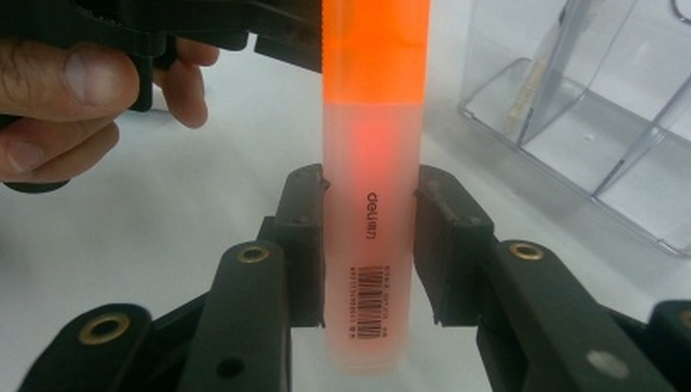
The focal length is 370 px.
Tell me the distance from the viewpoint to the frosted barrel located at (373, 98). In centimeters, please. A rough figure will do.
8 centimeters
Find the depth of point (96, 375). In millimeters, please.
47 millimeters
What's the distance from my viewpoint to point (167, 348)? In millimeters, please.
63 millimeters
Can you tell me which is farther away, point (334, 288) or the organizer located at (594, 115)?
The organizer located at (594, 115)
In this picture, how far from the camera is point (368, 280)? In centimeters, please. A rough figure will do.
8 centimeters
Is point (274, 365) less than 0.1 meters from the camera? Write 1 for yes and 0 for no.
1
